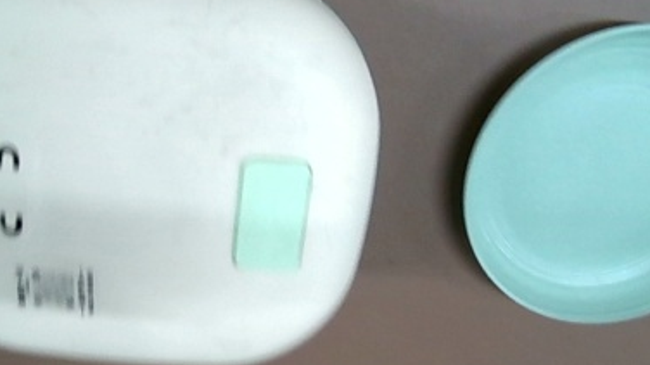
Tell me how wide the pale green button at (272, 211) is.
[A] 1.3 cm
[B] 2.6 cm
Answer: [B] 2.6 cm
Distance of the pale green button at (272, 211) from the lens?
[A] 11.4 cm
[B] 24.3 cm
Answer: [B] 24.3 cm
